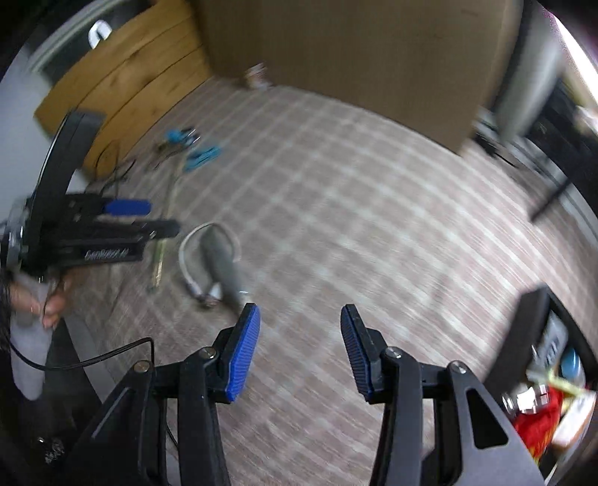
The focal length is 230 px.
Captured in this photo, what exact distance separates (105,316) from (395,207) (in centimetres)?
42.2

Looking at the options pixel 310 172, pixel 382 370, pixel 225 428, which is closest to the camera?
pixel 382 370

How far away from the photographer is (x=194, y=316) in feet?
0.74

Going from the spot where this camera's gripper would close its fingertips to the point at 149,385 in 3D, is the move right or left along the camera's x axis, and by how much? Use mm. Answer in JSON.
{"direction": "left", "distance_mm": 48}

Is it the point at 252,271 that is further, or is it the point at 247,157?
the point at 247,157

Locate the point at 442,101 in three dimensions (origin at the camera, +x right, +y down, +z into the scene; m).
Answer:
(0.187, -0.192, 0.207)

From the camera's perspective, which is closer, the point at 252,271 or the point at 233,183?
the point at 252,271

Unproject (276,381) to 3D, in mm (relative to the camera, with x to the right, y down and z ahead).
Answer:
(-21, 126, 192)

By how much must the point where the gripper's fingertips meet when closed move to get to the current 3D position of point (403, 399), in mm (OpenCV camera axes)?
(34, 14, -70)

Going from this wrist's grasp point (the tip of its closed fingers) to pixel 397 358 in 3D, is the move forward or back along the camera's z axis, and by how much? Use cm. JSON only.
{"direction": "back", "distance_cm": 4.8}

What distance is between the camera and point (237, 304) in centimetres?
22.2

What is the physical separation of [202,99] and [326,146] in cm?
31.2

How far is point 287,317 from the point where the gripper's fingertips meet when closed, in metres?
0.09

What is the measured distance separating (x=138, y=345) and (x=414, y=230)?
35.5cm

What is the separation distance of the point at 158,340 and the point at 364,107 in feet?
1.41

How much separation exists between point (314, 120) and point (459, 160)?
0.21 metres

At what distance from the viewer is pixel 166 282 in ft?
0.80

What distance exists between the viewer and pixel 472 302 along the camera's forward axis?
0.18m

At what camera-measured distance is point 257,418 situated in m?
0.18

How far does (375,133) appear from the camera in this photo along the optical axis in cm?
27.0

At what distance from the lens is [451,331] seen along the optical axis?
0.18m

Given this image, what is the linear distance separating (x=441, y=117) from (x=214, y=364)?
34.9 centimetres

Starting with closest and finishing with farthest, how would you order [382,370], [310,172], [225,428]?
[382,370]
[225,428]
[310,172]

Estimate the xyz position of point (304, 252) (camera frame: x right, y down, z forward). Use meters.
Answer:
(0.006, 0.003, 0.230)

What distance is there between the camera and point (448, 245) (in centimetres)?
20.8

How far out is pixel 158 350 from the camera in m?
0.22

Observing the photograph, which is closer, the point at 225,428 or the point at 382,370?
the point at 382,370
